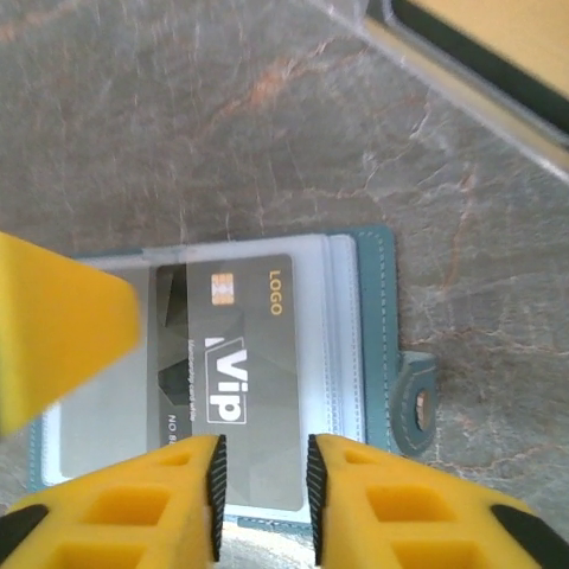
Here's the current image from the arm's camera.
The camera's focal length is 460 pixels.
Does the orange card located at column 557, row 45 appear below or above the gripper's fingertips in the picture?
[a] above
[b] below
a
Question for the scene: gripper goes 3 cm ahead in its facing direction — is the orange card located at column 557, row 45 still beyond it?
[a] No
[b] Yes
b
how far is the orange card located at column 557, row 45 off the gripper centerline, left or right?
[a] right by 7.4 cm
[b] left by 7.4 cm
a
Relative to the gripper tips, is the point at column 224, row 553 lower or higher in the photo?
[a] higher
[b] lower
b
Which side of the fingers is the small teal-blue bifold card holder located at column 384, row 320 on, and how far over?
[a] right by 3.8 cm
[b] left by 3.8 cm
a
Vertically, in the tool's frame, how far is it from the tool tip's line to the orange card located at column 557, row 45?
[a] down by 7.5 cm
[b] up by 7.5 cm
b
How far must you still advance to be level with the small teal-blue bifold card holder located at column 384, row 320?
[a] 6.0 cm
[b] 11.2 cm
a
